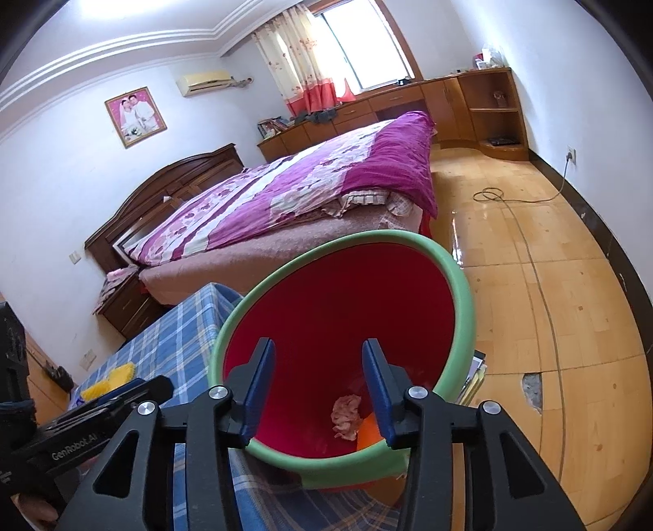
estimated depth of the surface at (x=129, y=325) (feet): 5
farther of the surface at (x=219, y=185) and the surface at (x=509, y=213): surface at (x=219, y=185)
distant one of the surface at (x=252, y=175), the surface at (x=216, y=380): surface at (x=252, y=175)
the surface at (x=145, y=119) distance from lens (feet): 6
the surface at (x=252, y=175) ↔ the surface at (x=127, y=177) distance (feet): 4
